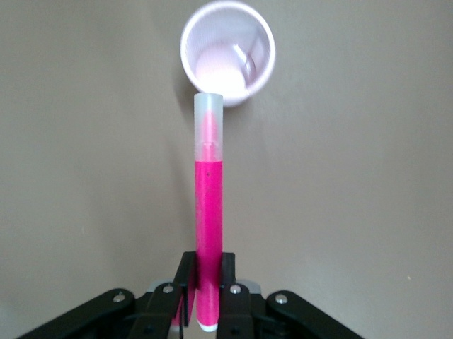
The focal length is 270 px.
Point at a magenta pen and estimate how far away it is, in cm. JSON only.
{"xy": [208, 104], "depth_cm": 13.8}
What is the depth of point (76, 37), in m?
0.345
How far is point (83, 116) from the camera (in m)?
0.355
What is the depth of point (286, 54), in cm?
35.9
